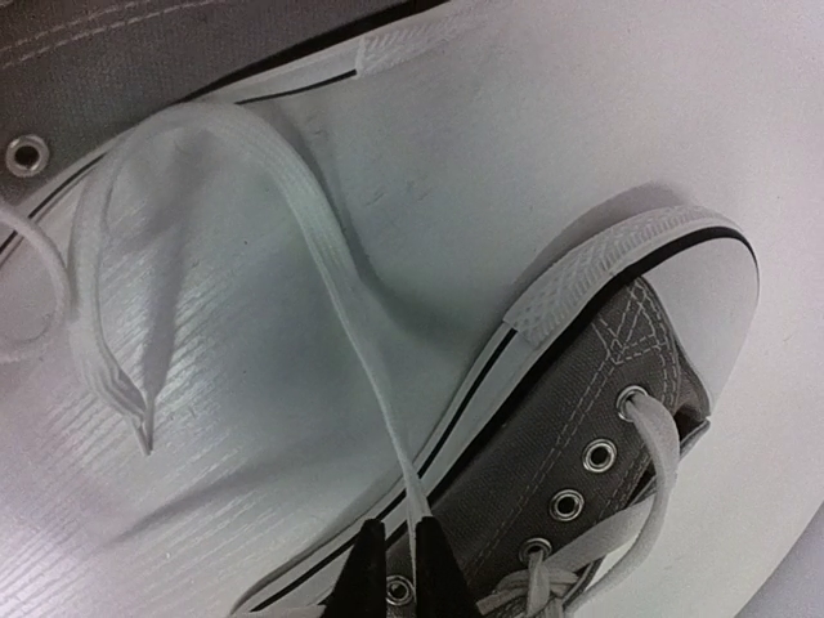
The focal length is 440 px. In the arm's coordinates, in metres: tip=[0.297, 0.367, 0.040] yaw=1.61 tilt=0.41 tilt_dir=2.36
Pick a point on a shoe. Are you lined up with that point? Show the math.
Shoe: pixel (605, 425)
Where the gripper would land: (369, 449)
Gap right in the picture ≈ 0.053 m
Gap up in the picture ≈ 0.018 m
Picture right, in the arm's axes = (cos(yaw), sin(yaw)) = (cos(1.61), sin(1.61)) = (-0.039, 0.999)
Picture up, in the arm's axes = (-sin(yaw), cos(yaw)) = (-0.999, -0.039)
Move = gap right · picture right + gap up · picture up = 0.053 · (-0.039, 0.999) + 0.018 · (-0.999, -0.039) = (-0.020, 0.052) m
New position = tip + move = (0.297, 0.367) + (-0.020, 0.052) = (0.277, 0.419) m
Distance to move = √((-0.020)² + 0.052²) = 0.056 m
Lined up (within 0.02 m)? 0.056 ≥ 0.02, so no
